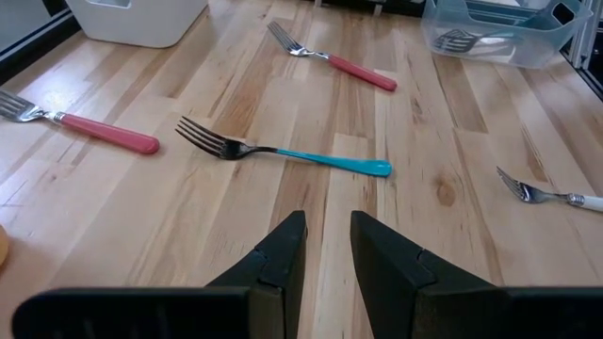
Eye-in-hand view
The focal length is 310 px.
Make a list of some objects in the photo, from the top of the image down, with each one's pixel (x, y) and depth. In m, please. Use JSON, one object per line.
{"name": "white plastic bin", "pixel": [157, 24], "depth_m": 0.376}
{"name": "clear plastic bin", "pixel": [525, 33], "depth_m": 0.434}
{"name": "red handled fork", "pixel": [294, 48], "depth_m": 0.425}
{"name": "red handled fork", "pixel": [13, 107], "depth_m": 0.294}
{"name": "black and teal fork", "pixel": [219, 146], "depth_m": 0.286}
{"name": "white handled fork", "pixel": [526, 193], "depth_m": 0.287}

